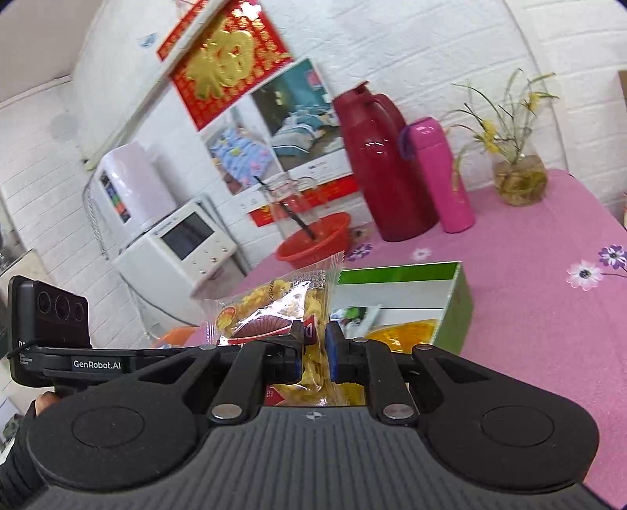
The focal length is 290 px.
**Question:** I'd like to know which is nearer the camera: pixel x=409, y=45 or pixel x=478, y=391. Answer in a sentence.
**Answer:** Pixel x=478, y=391 is nearer the lens.

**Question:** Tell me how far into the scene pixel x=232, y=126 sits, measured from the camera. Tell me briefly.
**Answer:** 694 mm or so.

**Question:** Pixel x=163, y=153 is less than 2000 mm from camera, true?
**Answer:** yes

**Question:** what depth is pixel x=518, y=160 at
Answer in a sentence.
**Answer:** That's 392 mm.

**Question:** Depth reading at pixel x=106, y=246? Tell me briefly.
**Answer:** Looks like 999 mm.

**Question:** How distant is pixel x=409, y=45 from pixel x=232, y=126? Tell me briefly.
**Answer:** Close to 480 mm.

